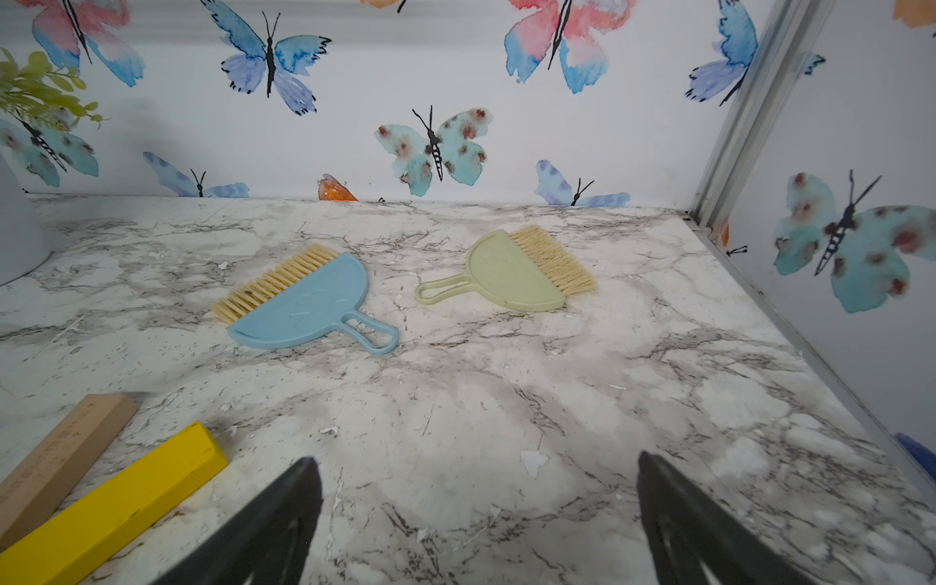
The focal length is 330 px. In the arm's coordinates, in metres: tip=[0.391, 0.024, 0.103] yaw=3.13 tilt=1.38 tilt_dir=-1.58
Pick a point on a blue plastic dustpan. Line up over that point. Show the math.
Blue plastic dustpan: pixel (310, 311)
Going straight down, the gripper lands at: (468, 581)
Gap right in the image ≈ -0.136 m
Gap up in the image ≈ 0.163 m
Image right, in the arm's axes = (cos(yaw), sin(yaw)) = (cos(3.13), sin(3.13)) = (-1.000, 0.012)
Image up, in the arm's axes = (-sin(yaw), cos(yaw)) = (-0.012, -1.000)
Move = gap right × image right + gap up × image up = -0.136 × (-1.000, 0.012) + 0.163 × (-0.012, -1.000) = (0.134, -0.165) m
Goal = tip + move = (0.391, 0.024) + (0.134, -0.165) = (0.525, -0.141) m
Distance to move = √(0.134² + (-0.165)²) = 0.213 m
Lined up to begin with (within 0.02 m)? 0.213 ≥ 0.02, so no
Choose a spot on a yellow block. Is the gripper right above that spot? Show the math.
Yellow block: pixel (95, 541)
Going straight down, the gripper lands at: (468, 581)
Gap right in the image ≈ -0.175 m
Gap up in the image ≈ 0.009 m
Image right, in the arm's axes = (cos(yaw), sin(yaw)) = (cos(3.13), sin(3.13)) = (-1.000, 0.012)
Image up, in the arm's axes = (-sin(yaw), cos(yaw)) = (-0.012, -1.000)
Move = gap right × image right + gap up × image up = -0.175 × (-1.000, 0.012) + 0.009 × (-0.012, -1.000) = (0.175, -0.011) m
Goal = tip + move = (0.391, 0.024) + (0.175, -0.011) = (0.566, 0.013) m
Distance to move = √(0.175² + (-0.011)²) = 0.175 m
Lined up (within 0.02 m)? 0.175 ≥ 0.02, so no
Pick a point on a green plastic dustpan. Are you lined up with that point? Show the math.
Green plastic dustpan: pixel (502, 275)
Going straight down, the gripper lands at: (468, 581)
Gap right in the image ≈ 0.030 m
Gap up in the image ≈ 0.213 m
Image right, in the arm's axes = (cos(yaw), sin(yaw)) = (cos(3.13), sin(3.13)) = (-1.000, 0.012)
Image up, in the arm's axes = (-sin(yaw), cos(yaw)) = (-0.012, -1.000)
Move = gap right × image right + gap up × image up = 0.030 × (-1.000, 0.012) + 0.213 × (-0.012, -1.000) = (-0.033, -0.213) m
Goal = tip + move = (0.391, 0.024) + (-0.033, -0.213) = (0.358, -0.189) m
Distance to move = √((-0.033)² + (-0.213)²) = 0.216 m
Lined up (within 0.02 m)? 0.216 ≥ 0.02, so no
